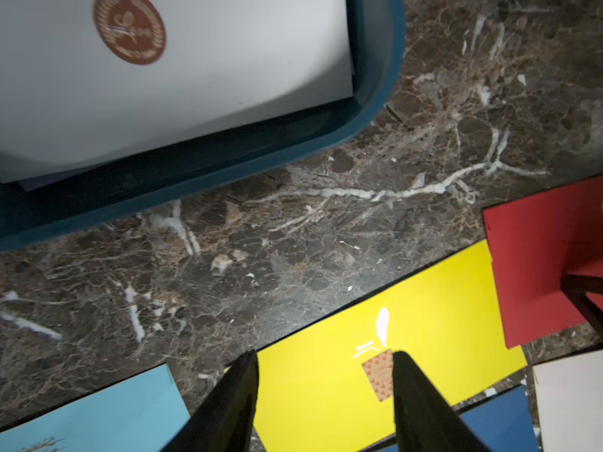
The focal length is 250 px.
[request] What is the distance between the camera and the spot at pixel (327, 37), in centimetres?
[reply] I'd estimate 14.8 centimetres.
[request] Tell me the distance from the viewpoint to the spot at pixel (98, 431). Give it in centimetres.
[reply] Looks like 20.5 centimetres.
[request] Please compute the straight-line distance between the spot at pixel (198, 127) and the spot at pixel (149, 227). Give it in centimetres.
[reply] Roughly 7.8 centimetres.
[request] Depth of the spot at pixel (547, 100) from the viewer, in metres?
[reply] Roughly 0.175 metres.
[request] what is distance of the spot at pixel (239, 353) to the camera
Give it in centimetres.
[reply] Looks like 19.9 centimetres.
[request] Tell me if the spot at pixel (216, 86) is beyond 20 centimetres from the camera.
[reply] No.
